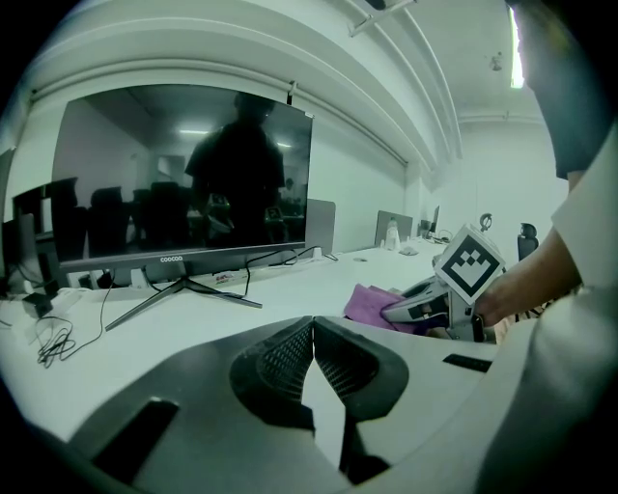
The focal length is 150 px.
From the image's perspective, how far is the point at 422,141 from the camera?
1319 millimetres

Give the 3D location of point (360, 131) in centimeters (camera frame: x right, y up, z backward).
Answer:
(43.6, 99.6, -104.4)

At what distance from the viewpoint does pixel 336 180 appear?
0.98 metres

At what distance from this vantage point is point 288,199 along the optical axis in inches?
13.14

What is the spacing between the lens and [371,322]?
0.24 m

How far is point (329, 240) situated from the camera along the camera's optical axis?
64.1 cm

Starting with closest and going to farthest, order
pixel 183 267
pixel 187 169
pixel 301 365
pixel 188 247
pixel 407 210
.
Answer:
pixel 301 365 → pixel 187 169 → pixel 188 247 → pixel 183 267 → pixel 407 210

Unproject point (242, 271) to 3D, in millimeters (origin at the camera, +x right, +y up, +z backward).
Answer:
(-214, -82, -433)

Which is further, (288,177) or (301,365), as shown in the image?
(288,177)

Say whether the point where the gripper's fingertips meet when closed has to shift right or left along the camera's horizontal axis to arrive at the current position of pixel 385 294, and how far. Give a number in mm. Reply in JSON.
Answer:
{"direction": "right", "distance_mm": 128}

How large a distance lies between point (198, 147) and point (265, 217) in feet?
0.64

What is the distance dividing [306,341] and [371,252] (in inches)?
31.19

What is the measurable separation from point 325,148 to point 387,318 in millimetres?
1027

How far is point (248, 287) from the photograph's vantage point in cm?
36.2

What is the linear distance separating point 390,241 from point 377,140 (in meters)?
1.04

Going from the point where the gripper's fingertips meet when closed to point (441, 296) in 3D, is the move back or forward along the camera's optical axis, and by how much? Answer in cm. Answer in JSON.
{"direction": "forward", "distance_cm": 3.3}

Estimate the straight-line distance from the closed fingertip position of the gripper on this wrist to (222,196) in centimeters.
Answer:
27.2

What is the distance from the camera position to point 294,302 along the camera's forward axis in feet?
1.03

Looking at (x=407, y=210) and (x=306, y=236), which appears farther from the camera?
(x=407, y=210)

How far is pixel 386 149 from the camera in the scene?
129.7cm

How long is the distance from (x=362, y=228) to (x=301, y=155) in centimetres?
105.9

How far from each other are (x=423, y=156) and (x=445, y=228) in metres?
1.32

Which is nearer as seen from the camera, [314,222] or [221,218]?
[221,218]

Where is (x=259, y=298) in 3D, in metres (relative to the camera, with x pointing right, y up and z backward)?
(-0.119, -0.123, -0.316)

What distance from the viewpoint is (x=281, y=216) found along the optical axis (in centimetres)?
33.5

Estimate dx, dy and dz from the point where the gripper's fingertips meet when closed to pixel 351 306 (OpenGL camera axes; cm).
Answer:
(6.9, -6.2, -15.1)

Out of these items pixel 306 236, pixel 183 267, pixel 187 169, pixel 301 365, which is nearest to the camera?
pixel 301 365
